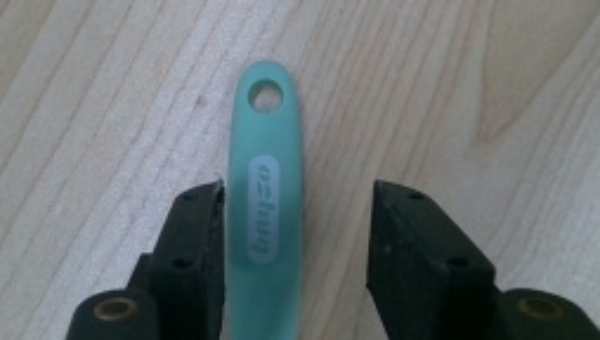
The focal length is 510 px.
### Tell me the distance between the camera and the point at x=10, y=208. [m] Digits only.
0.120

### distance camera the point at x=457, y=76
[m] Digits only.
0.128

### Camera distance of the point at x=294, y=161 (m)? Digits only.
0.120

